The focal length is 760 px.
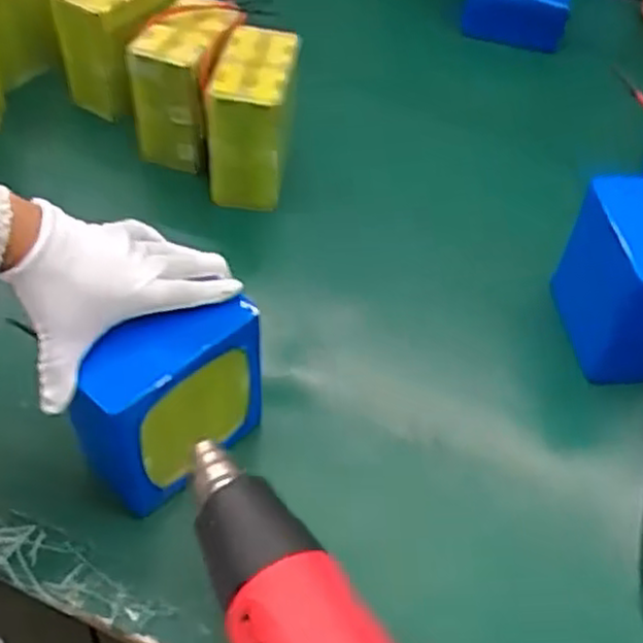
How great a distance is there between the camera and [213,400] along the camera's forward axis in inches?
23.22

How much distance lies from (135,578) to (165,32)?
550 millimetres

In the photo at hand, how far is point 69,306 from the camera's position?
0.52 m

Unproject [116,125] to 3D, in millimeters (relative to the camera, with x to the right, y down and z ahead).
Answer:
(-248, -238, 928)

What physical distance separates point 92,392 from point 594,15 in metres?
1.07

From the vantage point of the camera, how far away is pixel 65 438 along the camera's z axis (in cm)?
66.4

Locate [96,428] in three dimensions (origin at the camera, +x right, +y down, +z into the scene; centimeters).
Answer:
(-16.4, 7.8, 55.7)

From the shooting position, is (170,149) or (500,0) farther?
(500,0)

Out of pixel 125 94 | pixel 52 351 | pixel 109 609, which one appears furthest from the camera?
pixel 125 94

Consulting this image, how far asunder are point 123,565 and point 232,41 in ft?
1.78

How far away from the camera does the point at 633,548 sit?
60.6 cm

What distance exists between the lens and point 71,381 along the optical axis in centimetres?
51.5

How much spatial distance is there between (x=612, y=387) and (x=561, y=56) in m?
0.66

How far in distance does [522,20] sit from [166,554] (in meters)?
0.93

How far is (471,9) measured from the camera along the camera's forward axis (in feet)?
3.68

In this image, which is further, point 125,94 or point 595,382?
point 125,94

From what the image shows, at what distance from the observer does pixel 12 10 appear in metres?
1.00

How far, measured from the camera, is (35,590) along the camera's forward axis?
582mm

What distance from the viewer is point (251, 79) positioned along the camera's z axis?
2.523 ft

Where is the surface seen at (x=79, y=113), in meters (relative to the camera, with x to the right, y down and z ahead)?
(-0.296, -0.255, 0.941)

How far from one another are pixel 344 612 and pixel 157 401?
0.753 ft

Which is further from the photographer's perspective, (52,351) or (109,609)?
(109,609)

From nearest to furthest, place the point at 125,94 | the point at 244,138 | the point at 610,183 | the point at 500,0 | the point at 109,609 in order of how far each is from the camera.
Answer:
the point at 109,609 < the point at 610,183 < the point at 244,138 < the point at 125,94 < the point at 500,0
